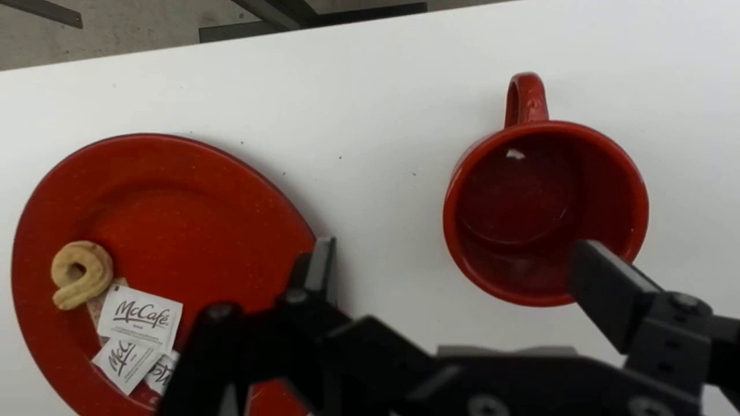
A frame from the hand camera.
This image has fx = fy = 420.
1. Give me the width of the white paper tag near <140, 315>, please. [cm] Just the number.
3.9
